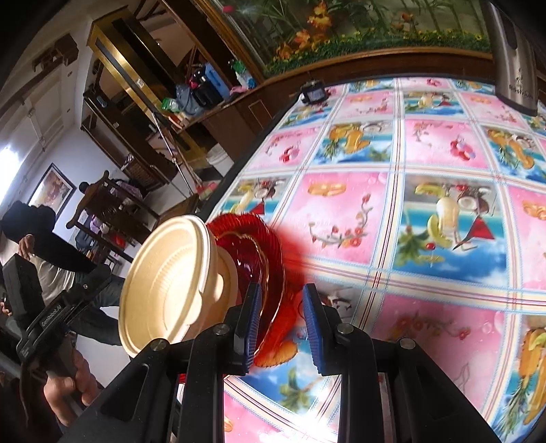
Question: Which object has the greater depth, the spot at pixel (269, 263) or the spot at pixel (179, 134)?
A. the spot at pixel (179, 134)
B. the spot at pixel (269, 263)
Answer: A

Question: Which object has the greater depth, the spot at pixel (385, 89) or the spot at pixel (380, 344)?
A. the spot at pixel (380, 344)
B. the spot at pixel (385, 89)
Answer: B

Question: Which object has the greater depth, the spot at pixel (396, 268) or the spot at pixel (417, 92)?
A. the spot at pixel (396, 268)
B. the spot at pixel (417, 92)
Answer: B

Question: the depth at the spot at pixel (322, 319)?
A. 132 millimetres
B. 81 millimetres
C. 31 millimetres
D. 50 millimetres
Answer: B

